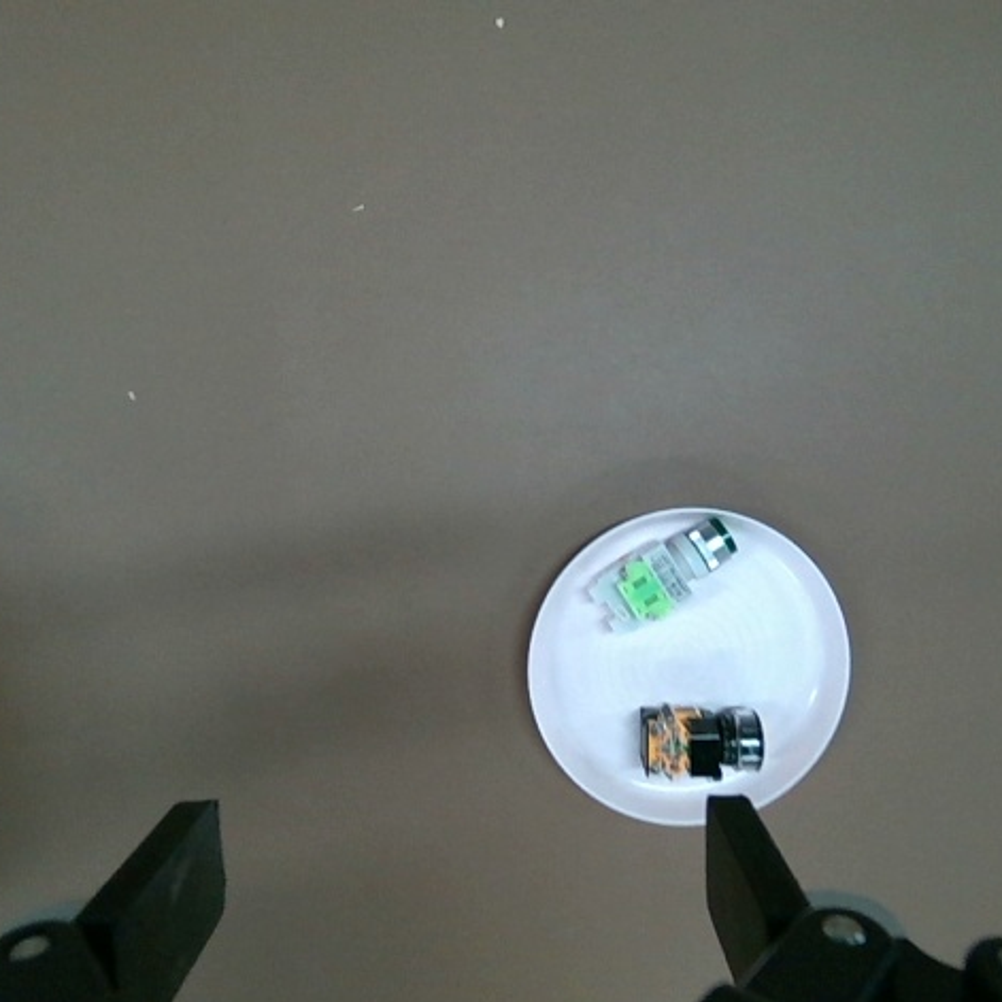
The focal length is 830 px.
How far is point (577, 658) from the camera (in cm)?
48.2
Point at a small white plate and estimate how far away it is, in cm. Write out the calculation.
Pixel: (756, 639)
Edges: (533, 712), (840, 617)
Span in pixels = sqrt((840 - 533)^2 + (712 - 617)^2) = 321 px
True span: about 18.5 cm
Distance = focal length * true span / span in pixels = 830 * 18.5 / 321 = 47.8 cm
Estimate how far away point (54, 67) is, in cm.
45.0
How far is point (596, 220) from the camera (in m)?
0.463
